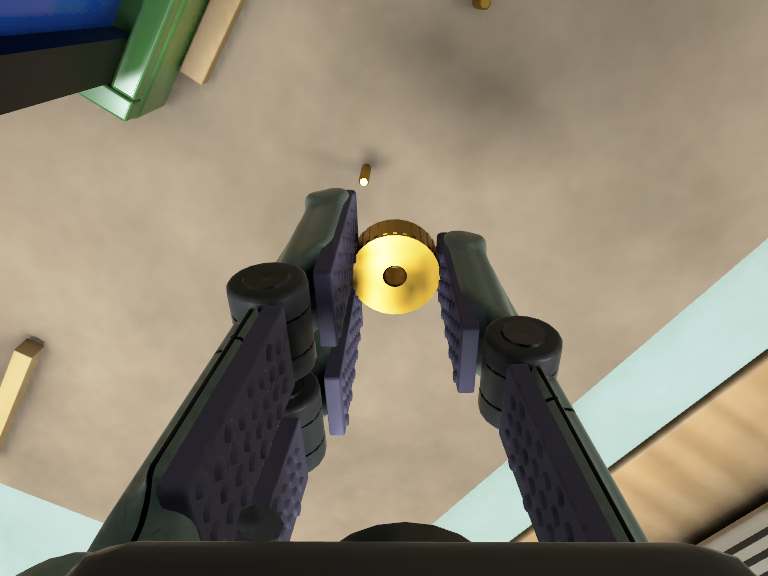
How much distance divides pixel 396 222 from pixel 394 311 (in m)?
0.026

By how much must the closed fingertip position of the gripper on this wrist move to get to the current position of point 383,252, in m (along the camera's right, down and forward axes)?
(-0.004, -0.010, 0.003)

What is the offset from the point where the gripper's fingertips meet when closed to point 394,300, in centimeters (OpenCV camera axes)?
(-0.1, 0.3, 1.1)

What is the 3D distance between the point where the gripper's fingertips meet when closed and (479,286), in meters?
0.026

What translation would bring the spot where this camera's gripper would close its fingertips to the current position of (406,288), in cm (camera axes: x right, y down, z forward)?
(0.3, -0.1, 0.9)

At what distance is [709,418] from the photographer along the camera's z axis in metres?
0.318

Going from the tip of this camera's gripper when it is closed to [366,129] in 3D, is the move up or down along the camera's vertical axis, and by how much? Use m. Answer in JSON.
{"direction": "up", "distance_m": 0.071}

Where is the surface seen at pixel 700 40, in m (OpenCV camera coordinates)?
(0.127, -0.099, 0.202)

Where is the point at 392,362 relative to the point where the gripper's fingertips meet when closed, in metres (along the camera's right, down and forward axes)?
(0.001, 0.042, 0.154)

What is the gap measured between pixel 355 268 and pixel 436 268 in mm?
22

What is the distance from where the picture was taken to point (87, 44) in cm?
15.4

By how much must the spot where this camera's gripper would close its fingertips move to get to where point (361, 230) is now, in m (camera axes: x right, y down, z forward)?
(-0.015, -0.029, 0.114)

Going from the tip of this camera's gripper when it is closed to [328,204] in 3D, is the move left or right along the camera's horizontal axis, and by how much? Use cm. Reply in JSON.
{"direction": "left", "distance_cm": 1.8}

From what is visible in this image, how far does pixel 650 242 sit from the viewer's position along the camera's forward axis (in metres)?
0.246

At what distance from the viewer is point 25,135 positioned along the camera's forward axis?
228 mm

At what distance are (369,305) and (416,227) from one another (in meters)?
0.026

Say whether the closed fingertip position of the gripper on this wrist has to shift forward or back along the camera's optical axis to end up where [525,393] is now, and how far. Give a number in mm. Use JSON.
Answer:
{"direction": "back", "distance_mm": 48}

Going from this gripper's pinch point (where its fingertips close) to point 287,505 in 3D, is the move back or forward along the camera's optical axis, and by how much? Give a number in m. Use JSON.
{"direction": "back", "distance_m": 0.041}

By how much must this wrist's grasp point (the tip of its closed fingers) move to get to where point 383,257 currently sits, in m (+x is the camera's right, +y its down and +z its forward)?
(-0.004, -0.009, 0.004)

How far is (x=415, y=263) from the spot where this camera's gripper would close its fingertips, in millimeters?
10
